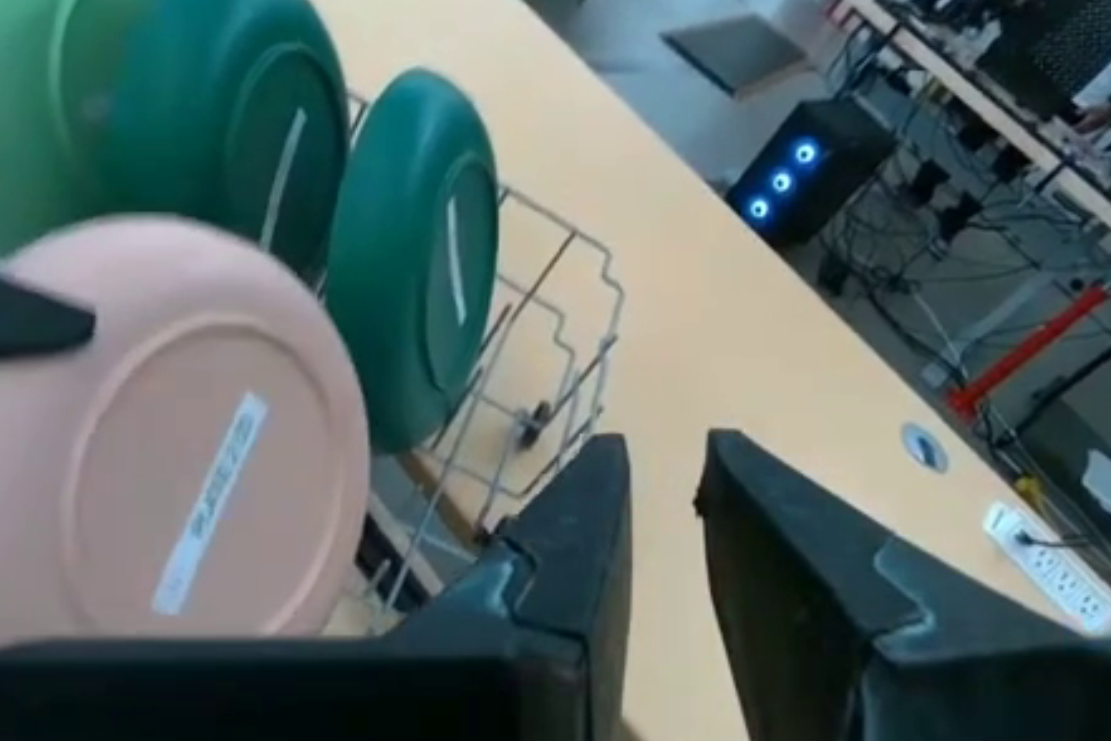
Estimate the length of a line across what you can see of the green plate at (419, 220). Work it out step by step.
Physical size ≈ 23.3 cm
Edge pixels: (385, 452), (439, 75)
Size in pixels = √((439 - 385)² + (452 - 75)²) = 381 px
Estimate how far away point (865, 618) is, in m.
0.060
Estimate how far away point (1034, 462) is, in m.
2.671
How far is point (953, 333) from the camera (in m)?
3.105
